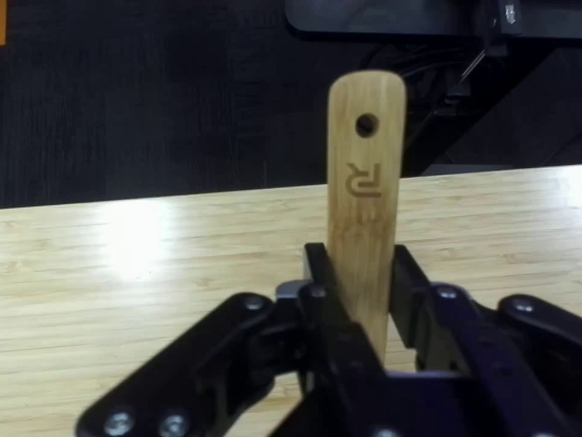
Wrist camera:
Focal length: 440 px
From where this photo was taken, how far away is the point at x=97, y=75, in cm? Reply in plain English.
From the lens, the point at x=97, y=75 is about 116.1 cm away.

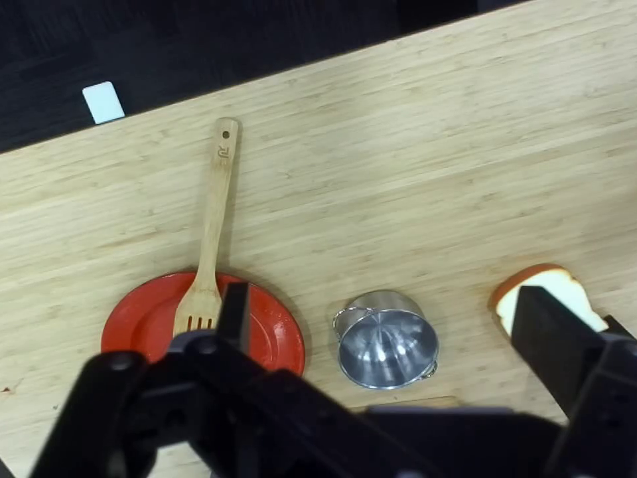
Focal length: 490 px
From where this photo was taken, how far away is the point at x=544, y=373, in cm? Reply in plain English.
From the lens, the point at x=544, y=373 is about 14.4 cm away.

